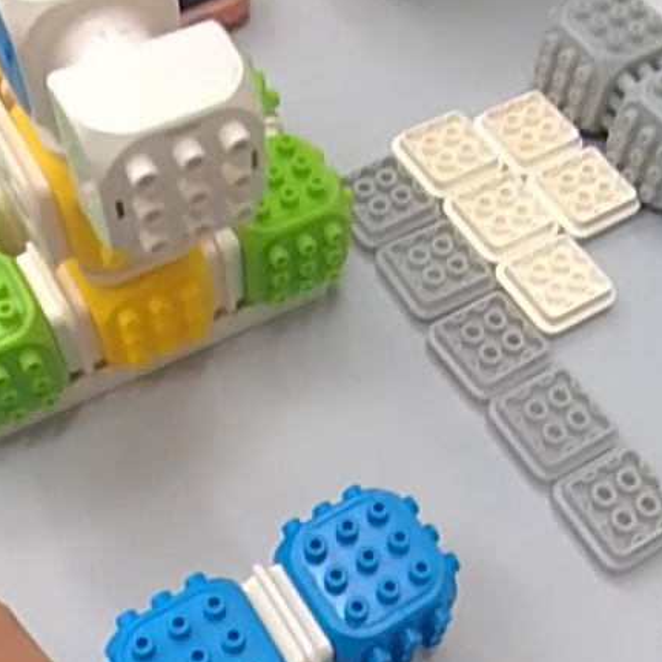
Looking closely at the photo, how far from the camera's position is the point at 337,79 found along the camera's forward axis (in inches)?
14.41

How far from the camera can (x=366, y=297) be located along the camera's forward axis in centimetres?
29.0

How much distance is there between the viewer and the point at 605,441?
0.257m

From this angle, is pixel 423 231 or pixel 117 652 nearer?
pixel 117 652

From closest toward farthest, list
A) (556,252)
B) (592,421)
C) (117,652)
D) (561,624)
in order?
(117,652)
(561,624)
(592,421)
(556,252)

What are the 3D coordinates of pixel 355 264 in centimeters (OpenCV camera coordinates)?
(0.7, -1.9, 29.4)

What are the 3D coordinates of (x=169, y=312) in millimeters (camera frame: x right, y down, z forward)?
(-39, -4, 246)

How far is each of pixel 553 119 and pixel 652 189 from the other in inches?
1.59

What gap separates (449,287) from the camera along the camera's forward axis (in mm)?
284

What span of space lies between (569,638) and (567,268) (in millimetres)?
109

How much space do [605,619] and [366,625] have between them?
2.69 inches

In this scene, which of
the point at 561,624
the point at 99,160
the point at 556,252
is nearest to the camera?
the point at 99,160

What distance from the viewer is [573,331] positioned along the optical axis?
283 mm

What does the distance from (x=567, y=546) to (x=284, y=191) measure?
0.371ft

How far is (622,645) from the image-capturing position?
0.757ft

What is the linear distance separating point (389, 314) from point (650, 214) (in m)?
0.091

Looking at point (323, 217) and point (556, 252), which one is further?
point (556, 252)

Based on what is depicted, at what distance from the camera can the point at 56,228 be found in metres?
0.214

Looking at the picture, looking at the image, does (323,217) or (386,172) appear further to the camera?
(386,172)

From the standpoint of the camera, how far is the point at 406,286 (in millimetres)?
285

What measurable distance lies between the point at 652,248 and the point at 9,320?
0.187 m

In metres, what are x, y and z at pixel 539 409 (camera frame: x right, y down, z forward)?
(0.055, 0.021, 0.261)

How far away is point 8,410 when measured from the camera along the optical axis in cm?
23.9
